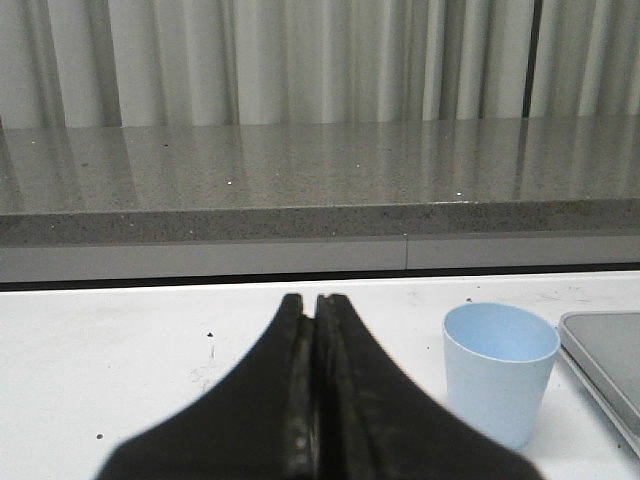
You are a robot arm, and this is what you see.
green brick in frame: false
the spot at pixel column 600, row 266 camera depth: 609 mm
